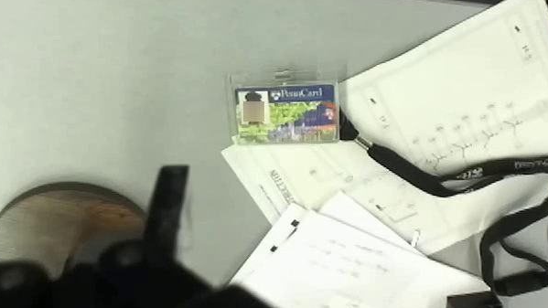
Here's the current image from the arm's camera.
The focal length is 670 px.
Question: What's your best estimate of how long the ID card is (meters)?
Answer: 0.086 metres

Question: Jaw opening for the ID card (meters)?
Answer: 0.052 metres

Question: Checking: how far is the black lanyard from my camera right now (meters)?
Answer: 0.602 metres

